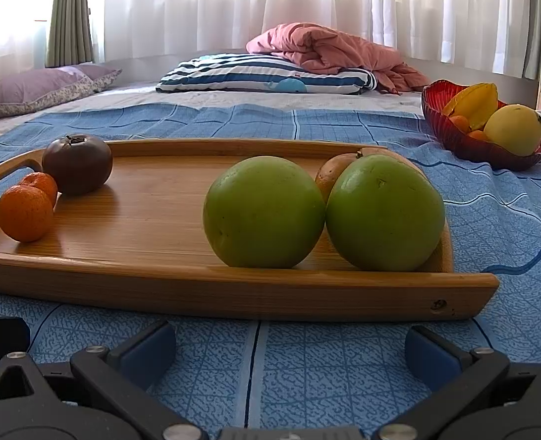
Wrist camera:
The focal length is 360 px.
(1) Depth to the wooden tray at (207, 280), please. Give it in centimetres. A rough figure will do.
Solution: 16 cm.
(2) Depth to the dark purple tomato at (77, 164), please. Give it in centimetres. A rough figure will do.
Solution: 28 cm.
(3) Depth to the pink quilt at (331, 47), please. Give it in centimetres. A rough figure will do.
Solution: 110 cm.
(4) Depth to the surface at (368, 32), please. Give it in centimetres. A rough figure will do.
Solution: 154 cm.
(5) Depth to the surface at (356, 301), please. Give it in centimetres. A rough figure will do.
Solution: 16 cm.
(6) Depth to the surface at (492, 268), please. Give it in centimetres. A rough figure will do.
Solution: 20 cm.
